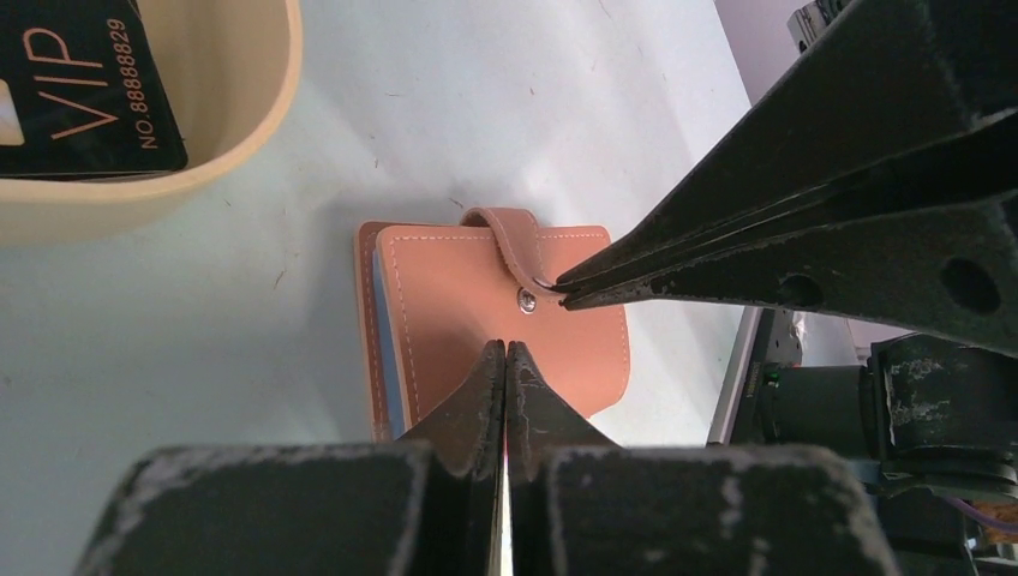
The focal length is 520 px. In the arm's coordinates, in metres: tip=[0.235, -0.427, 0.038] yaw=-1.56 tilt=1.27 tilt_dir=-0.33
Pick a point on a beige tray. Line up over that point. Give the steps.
Beige tray: pixel (223, 42)
Spot straight below the gripper: (506, 350)
Gap right in the image ≈ -0.081 m
Gap up in the image ≈ 0.061 m
Image right, in the arm's axes = (cos(yaw), sin(yaw)) = (cos(-1.56), sin(-1.56)) = (0.011, -1.000)
Image up, in the arm's axes = (-sin(yaw), cos(yaw)) = (1.000, 0.011)
Move = gap right * image right + gap up * image up = -0.081 * (0.011, -1.000) + 0.061 * (1.000, 0.011) = (0.060, 0.082) m
Target = tip + move = (0.235, -0.427) + (0.060, 0.082) = (0.295, -0.345) m
Length of the move = sqrt(0.060^2 + 0.082^2) = 0.102 m
Lined up before moving (within 0.02 m)? 0.102 >= 0.02, so no
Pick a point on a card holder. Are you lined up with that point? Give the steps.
Card holder: pixel (454, 293)
Spot straight below the gripper: (506, 350)
Gap right in the image ≈ -0.015 m
Gap up in the image ≈ 0.016 m
Image right, in the arm's axes = (cos(yaw), sin(yaw)) = (cos(-1.56), sin(-1.56)) = (0.011, -1.000)
Image up, in the arm's axes = (-sin(yaw), cos(yaw)) = (1.000, 0.011)
Move = gap right * image right + gap up * image up = -0.015 * (0.011, -1.000) + 0.016 * (1.000, 0.011) = (0.016, 0.015) m
Target = tip + move = (0.235, -0.427) + (0.016, 0.015) = (0.251, -0.412) m
Length of the move = sqrt(0.016^2 + 0.015^2) = 0.022 m
Lined up (within 0.02 m)? 0.022 >= 0.02, so no
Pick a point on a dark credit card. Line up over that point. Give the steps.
Dark credit card: pixel (87, 117)
Spot straight below the gripper: (506, 350)
Gap right in the image ≈ -0.101 m
Gap up in the image ≈ 0.033 m
Image right, in the arm's axes = (cos(yaw), sin(yaw)) = (cos(-1.56), sin(-1.56)) = (0.011, -1.000)
Image up, in the arm's axes = (-sin(yaw), cos(yaw)) = (1.000, 0.011)
Move = gap right * image right + gap up * image up = -0.101 * (0.011, -1.000) + 0.033 * (1.000, 0.011) = (0.032, 0.101) m
Target = tip + move = (0.235, -0.427) + (0.032, 0.101) = (0.267, -0.326) m
Length of the move = sqrt(0.032^2 + 0.101^2) = 0.106 m
Lined up before moving (within 0.02 m)? 0.106 >= 0.02, so no
